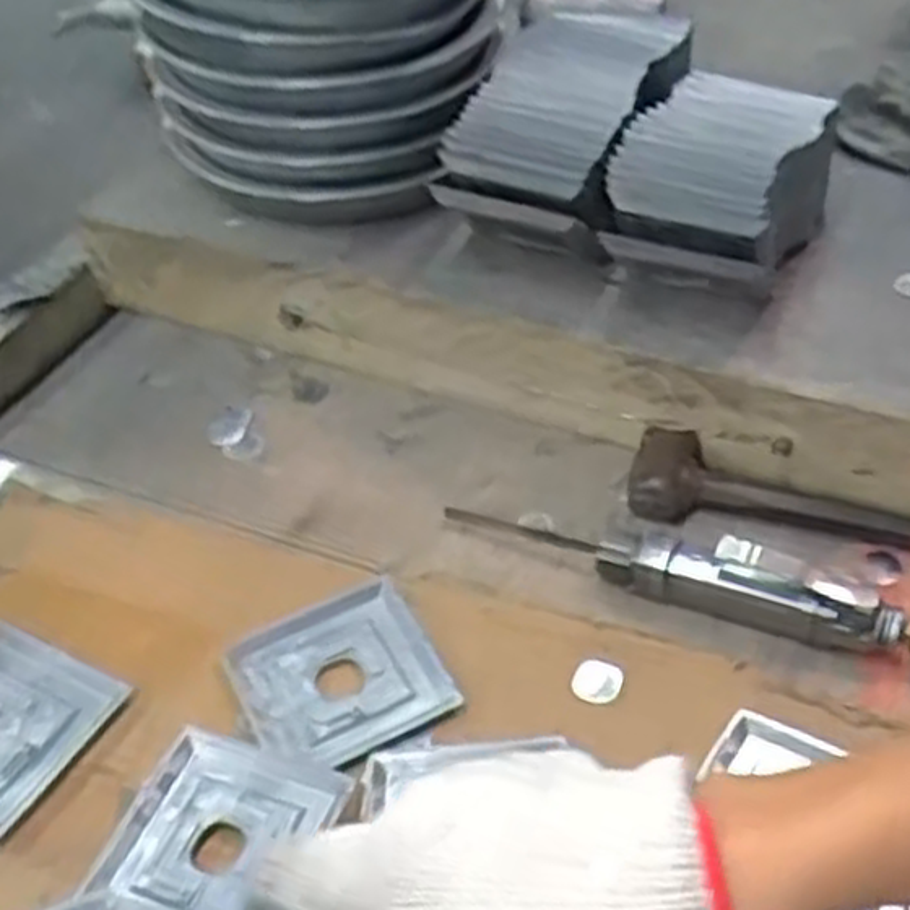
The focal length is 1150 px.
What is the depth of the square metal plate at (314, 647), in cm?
56.4
